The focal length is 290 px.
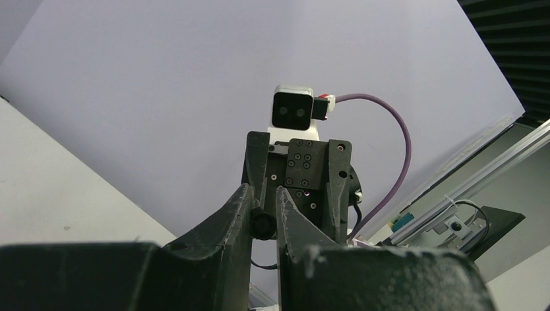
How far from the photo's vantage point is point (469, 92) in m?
0.69

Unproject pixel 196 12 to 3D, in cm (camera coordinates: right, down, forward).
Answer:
(-17.7, -32.4, 64.7)

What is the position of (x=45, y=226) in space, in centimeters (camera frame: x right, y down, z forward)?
(-43.3, 13.3, 52.8)

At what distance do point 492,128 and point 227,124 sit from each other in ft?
2.18

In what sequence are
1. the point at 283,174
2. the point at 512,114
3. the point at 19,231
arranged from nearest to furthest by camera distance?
the point at 283,174, the point at 19,231, the point at 512,114

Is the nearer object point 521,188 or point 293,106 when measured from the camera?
point 293,106

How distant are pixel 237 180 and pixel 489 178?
607 millimetres

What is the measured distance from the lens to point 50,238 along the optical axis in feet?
1.70

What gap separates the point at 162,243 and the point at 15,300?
0.76 m

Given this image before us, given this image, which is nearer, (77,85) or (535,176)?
(77,85)

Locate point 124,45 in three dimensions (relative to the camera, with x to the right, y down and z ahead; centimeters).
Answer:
(-35.5, -25.9, 66.9)

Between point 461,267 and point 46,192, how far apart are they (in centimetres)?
73.7

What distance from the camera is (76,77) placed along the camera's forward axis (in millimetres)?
690

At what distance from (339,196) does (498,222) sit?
51.9 cm

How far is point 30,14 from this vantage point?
25.03 inches

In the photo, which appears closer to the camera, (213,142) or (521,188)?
(213,142)

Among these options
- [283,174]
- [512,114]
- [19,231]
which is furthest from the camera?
[512,114]

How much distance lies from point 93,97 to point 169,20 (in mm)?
271

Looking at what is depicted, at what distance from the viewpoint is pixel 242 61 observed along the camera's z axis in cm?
68.0

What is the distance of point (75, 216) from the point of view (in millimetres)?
589

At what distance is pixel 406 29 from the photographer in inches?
25.52

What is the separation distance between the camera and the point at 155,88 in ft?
2.30

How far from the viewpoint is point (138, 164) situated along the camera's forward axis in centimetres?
76.0
